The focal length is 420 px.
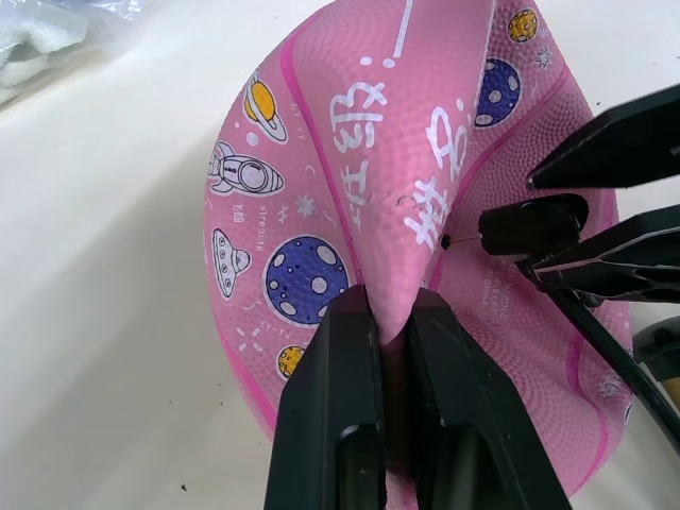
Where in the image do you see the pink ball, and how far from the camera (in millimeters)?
[340,148], 84 millimeters

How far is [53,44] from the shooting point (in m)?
0.246

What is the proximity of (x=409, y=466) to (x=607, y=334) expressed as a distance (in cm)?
9.0

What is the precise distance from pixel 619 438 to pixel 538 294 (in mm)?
49

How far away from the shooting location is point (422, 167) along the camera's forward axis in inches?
3.01

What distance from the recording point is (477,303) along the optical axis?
15.5cm

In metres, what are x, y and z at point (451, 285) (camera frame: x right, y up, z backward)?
(0.043, -0.011, -0.161)

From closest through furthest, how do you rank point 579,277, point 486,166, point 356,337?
point 356,337
point 579,277
point 486,166

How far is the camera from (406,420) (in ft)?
0.237

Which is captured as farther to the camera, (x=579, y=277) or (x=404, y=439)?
(x=579, y=277)

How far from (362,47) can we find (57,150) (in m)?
0.265

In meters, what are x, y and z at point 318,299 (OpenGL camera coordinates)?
(-0.006, -0.012, -0.120)

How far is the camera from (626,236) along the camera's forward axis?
0.103 metres

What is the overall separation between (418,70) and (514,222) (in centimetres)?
6.8

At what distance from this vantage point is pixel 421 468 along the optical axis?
0.221 ft

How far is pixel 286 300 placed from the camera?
122 millimetres

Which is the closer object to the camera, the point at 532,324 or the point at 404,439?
the point at 404,439

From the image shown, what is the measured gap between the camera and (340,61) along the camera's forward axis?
0.088 metres
